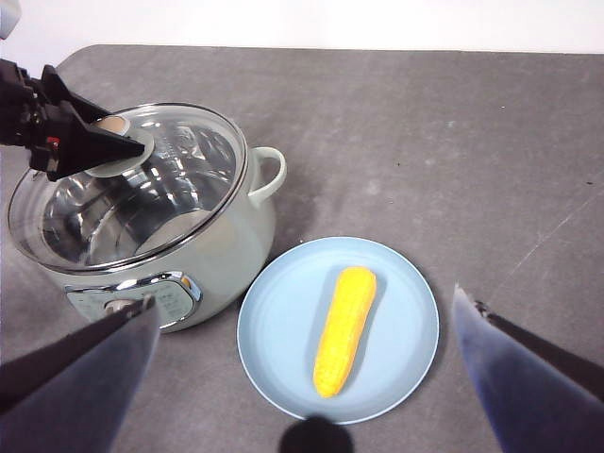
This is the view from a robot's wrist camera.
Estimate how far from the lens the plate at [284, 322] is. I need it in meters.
0.450 m

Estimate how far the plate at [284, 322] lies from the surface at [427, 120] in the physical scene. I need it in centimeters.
36.9 cm

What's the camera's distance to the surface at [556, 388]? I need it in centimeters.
8.8 cm

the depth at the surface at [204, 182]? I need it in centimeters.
54.4 cm

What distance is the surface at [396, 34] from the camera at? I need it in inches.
29.3 in

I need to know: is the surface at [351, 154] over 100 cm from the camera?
no

